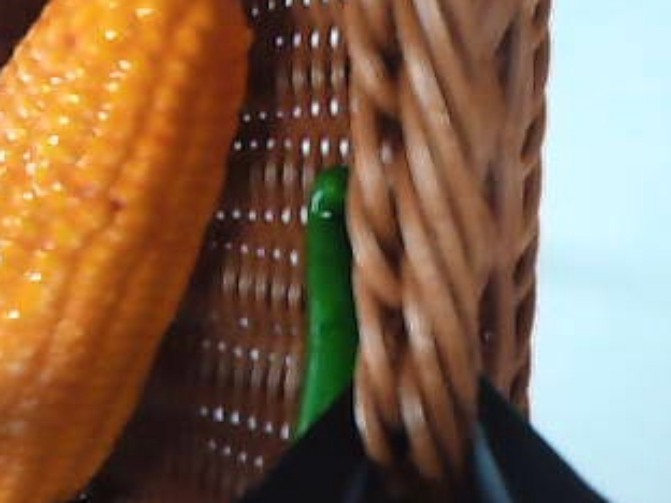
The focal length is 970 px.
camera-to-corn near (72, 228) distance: 7.3 inches
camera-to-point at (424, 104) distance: 4.1 inches
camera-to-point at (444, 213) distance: 4.1 inches
